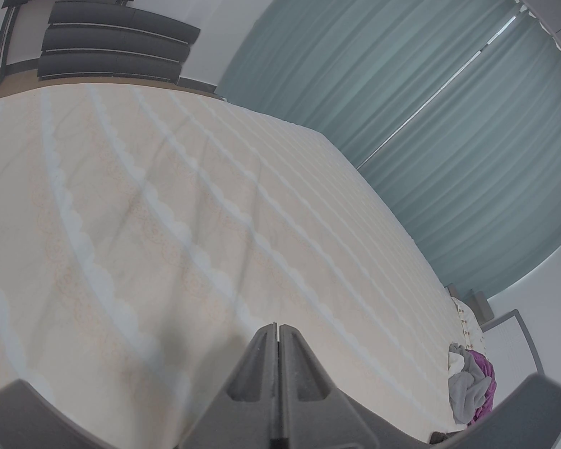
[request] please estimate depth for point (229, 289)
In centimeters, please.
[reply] 15.2 cm
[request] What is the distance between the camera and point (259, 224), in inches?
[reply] 9.0 in
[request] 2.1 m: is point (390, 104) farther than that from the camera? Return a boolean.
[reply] false
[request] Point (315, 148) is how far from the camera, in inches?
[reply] 27.7 in
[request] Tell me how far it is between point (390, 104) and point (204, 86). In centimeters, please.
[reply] 177.0 cm
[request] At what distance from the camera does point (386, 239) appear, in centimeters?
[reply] 55.9 cm
